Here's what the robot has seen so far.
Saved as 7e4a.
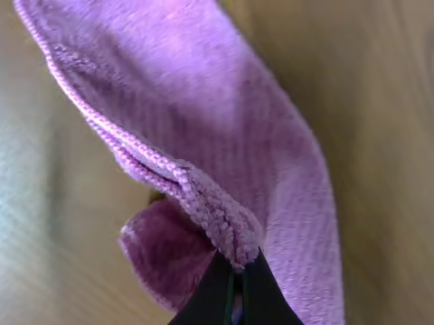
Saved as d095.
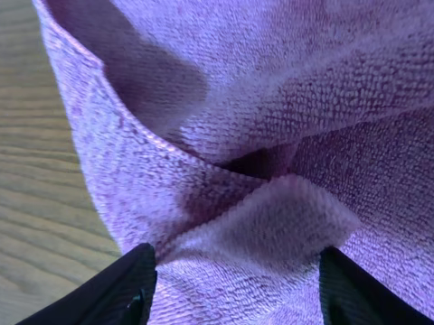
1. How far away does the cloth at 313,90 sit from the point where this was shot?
It's 0.079 m away.
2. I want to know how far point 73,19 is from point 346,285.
About 0.158 m apart.
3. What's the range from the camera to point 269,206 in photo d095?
Close to 0.096 m.
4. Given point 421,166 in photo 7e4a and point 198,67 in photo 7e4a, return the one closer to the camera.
Looks like point 198,67 in photo 7e4a.
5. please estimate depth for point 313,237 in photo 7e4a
Somewhere near 0.206 m.
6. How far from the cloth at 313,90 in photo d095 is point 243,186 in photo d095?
Approximately 0.041 m.
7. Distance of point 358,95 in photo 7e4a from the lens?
The camera is 0.232 m from point 358,95 in photo 7e4a.
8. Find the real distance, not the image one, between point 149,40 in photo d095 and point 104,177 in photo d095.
roughly 0.066 m
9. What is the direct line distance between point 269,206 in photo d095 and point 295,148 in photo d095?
Around 0.027 m, point to point.
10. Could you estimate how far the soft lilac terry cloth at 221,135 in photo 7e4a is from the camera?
The depth is 0.186 m.
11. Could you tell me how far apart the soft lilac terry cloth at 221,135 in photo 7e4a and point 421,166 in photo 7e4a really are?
My estimate is 0.215 m.
